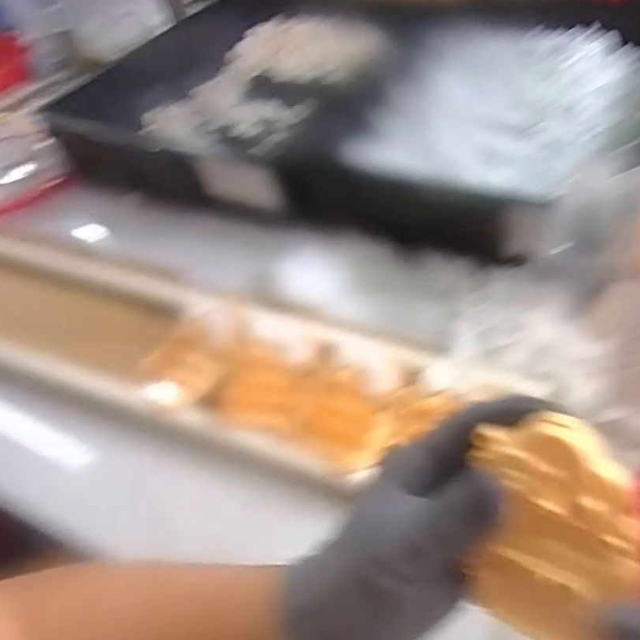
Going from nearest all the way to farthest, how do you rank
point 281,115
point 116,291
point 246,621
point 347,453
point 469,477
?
point 469,477, point 246,621, point 347,453, point 116,291, point 281,115

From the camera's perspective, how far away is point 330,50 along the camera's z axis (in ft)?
2.86

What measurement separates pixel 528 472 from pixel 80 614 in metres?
0.23

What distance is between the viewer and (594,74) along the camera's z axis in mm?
651

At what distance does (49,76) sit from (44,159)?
333 mm

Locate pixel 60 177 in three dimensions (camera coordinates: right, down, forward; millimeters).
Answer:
(-316, -179, 731)

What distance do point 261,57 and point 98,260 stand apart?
0.48 m

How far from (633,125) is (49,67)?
989mm

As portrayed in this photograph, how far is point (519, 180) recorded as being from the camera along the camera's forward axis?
0.59 m

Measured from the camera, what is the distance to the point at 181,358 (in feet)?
1.65

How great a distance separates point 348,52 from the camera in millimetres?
863

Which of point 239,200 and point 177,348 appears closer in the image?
point 177,348

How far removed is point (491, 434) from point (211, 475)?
0.27 metres

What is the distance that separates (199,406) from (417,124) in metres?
0.45

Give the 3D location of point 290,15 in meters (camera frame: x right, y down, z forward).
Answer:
(-0.051, -0.512, 0.915)

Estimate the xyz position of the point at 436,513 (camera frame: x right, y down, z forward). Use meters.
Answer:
(0.050, 0.080, 0.248)

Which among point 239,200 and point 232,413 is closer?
point 232,413

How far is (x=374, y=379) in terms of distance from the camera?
444 mm

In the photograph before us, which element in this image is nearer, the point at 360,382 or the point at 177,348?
the point at 360,382

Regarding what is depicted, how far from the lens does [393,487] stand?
0.27 meters

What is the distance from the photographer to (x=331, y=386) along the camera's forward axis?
0.45 meters

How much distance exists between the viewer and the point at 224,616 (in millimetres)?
298

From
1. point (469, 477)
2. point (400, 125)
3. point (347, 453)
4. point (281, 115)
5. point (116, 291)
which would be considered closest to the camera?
point (469, 477)
